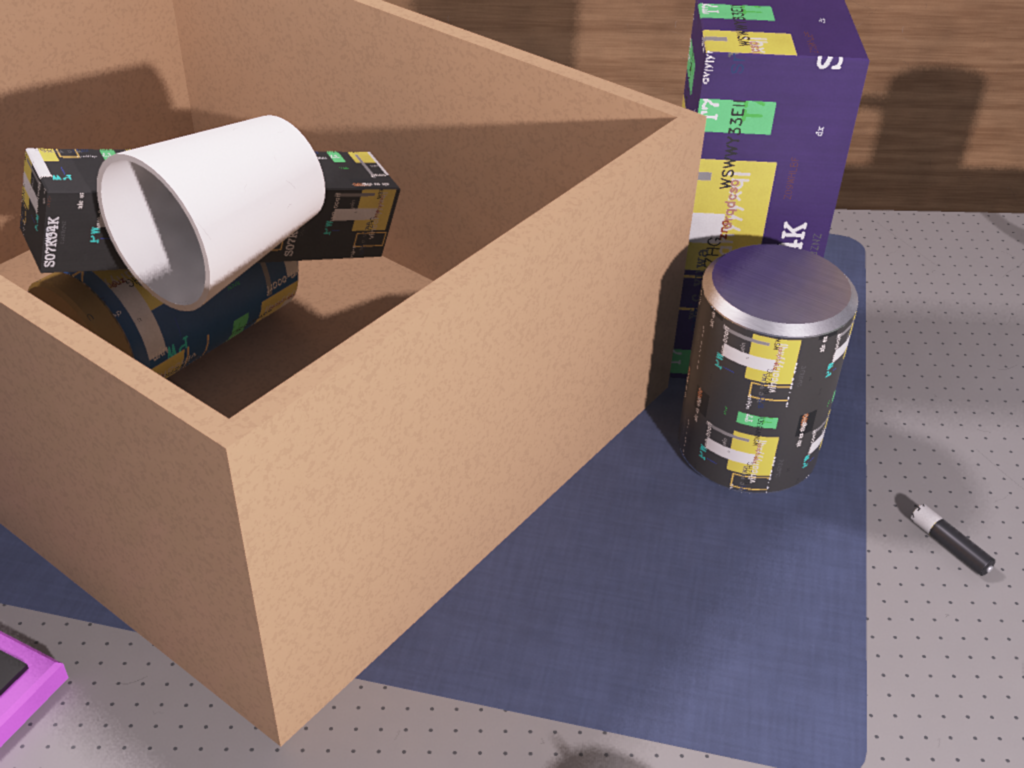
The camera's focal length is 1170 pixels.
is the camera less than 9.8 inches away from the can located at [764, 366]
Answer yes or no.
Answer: no
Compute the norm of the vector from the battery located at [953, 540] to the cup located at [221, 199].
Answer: Roughly 15.0 inches.
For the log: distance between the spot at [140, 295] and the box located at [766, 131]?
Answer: Roughly 12.8 inches in a straight line.
